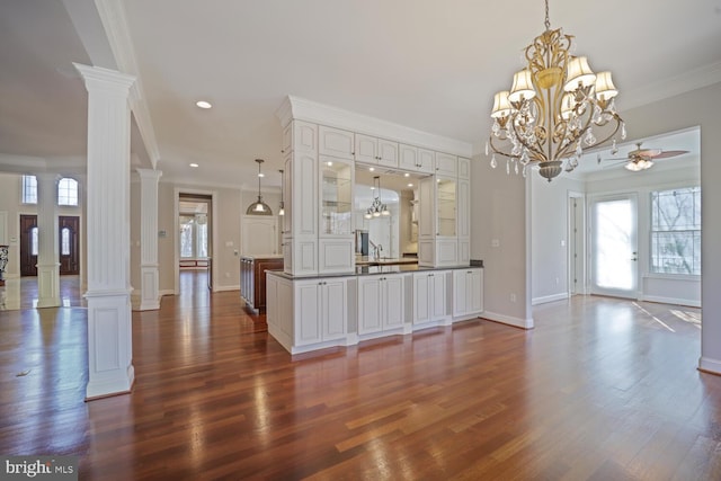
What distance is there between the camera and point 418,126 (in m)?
4.34

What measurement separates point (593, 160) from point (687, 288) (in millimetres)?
3075

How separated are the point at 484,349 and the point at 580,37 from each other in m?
3.14

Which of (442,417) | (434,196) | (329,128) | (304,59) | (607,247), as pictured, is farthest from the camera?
(607,247)

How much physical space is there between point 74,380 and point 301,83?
11.5 ft

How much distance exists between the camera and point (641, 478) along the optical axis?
5.38ft

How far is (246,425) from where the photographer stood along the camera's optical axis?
210 cm

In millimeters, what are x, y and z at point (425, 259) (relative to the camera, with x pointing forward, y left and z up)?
(4914, -1031, -305)

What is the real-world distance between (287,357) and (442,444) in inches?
77.1

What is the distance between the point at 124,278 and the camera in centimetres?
264

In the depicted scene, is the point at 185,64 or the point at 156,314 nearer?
the point at 185,64

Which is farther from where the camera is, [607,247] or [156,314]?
[607,247]

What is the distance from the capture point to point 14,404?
2359 mm

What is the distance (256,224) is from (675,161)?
31.1 feet

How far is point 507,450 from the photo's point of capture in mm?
1856

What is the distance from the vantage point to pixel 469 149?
16.9ft

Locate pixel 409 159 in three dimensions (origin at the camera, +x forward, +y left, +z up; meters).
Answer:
(4.46, -0.71, 1.17)

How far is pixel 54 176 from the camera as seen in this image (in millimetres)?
6195

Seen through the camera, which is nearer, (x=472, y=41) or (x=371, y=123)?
(x=472, y=41)

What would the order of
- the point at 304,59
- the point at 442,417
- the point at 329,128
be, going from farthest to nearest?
the point at 329,128 → the point at 304,59 → the point at 442,417

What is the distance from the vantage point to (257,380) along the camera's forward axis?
9.23 ft

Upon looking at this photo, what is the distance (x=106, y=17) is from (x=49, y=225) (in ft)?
20.6

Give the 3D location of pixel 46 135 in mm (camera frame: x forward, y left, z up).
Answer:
(4664, 4740, 1583)
